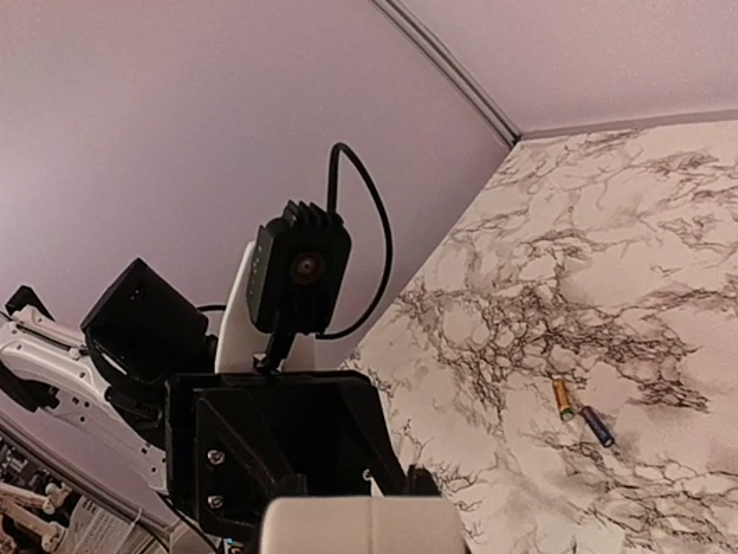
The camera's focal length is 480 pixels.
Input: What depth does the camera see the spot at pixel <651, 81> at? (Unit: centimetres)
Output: I'd estimate 51.2 centimeters.
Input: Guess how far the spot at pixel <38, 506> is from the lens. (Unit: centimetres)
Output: 104.6 centimeters.
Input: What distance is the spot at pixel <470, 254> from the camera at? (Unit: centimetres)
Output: Roughly 69.0 centimeters.
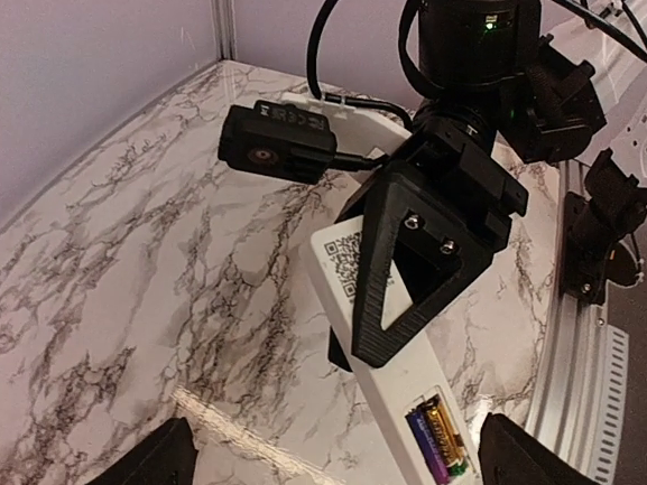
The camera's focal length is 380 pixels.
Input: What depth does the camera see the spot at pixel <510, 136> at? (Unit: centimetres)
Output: I'd estimate 23.5 centimeters.
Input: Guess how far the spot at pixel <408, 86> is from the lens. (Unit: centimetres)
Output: 64.9 centimeters.
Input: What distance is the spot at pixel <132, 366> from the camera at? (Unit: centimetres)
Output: Roughly 33.2 centimeters.
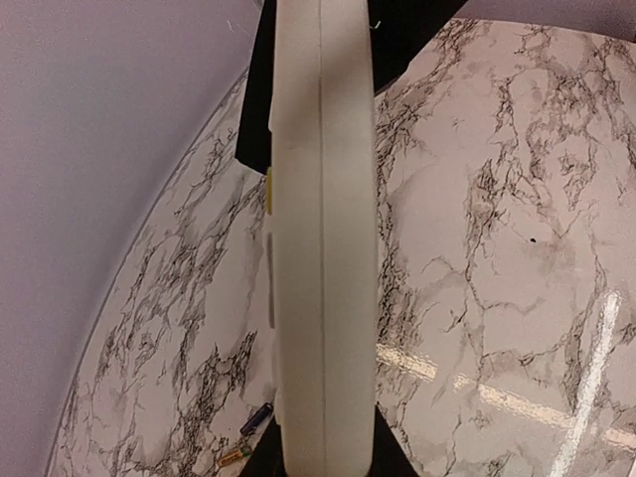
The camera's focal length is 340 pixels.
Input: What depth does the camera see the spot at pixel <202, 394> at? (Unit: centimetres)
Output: I'd estimate 33.8 centimeters.
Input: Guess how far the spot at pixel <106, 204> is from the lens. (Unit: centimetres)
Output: 49.2 centimeters.
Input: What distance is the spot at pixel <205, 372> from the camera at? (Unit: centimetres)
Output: Roughly 34.8 centimeters.
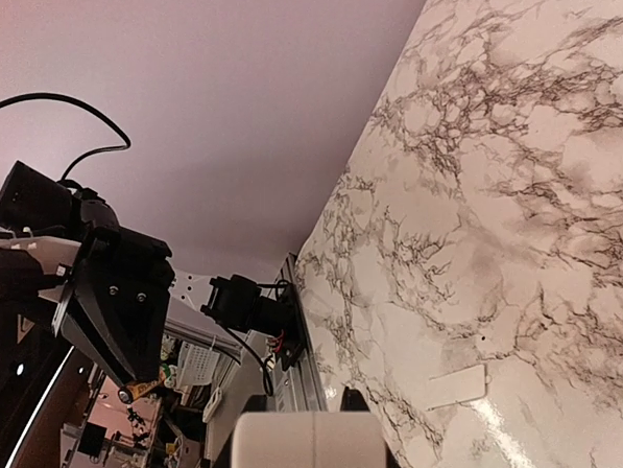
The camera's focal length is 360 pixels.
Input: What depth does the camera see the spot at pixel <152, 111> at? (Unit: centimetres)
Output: I'd estimate 65.0 centimeters.
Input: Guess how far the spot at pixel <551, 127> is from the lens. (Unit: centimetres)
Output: 23.7 centimeters.
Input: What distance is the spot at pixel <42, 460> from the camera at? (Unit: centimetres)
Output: Roughly 311.4 centimeters.
